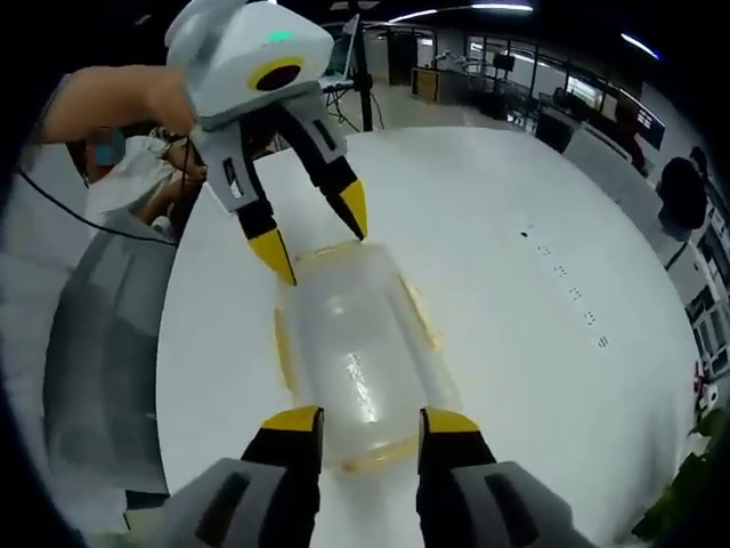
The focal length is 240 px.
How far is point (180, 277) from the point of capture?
0.32 m

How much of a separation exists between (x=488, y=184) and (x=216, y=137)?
461mm

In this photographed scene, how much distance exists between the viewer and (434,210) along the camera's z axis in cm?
35.3

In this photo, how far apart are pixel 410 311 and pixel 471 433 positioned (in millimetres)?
190

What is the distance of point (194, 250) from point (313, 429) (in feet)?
1.36

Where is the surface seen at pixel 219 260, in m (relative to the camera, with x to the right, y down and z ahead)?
(-0.233, -0.048, 0.328)

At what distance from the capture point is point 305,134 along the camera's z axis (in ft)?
0.45

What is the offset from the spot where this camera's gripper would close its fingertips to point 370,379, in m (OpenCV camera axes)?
(-0.008, 0.030, 0.094)

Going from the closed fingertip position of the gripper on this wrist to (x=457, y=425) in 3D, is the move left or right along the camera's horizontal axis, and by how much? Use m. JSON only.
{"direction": "right", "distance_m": 0.026}

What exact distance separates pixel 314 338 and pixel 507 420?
0.22 meters

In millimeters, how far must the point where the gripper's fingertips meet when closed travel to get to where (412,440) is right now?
104

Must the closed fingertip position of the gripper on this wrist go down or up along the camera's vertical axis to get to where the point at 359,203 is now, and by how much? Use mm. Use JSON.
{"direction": "up", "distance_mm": 122}

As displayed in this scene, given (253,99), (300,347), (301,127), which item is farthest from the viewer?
(300,347)

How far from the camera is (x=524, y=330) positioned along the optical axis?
234mm

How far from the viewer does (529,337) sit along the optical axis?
22.9 cm

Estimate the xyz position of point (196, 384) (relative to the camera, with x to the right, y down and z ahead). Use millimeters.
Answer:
(-204, 112, 220)

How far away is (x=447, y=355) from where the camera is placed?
229 millimetres

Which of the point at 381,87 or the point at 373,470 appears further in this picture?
the point at 381,87

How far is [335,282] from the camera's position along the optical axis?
288 millimetres

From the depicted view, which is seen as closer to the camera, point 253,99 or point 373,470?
point 253,99

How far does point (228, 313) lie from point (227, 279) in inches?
2.38

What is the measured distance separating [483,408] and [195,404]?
314 mm

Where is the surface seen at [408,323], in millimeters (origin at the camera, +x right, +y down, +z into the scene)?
(45, 35, 252)

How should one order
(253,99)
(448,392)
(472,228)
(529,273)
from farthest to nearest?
(472,228) > (529,273) > (448,392) > (253,99)

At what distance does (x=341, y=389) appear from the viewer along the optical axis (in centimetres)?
21.8

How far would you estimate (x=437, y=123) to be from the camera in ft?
7.83

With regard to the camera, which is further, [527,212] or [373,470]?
[527,212]
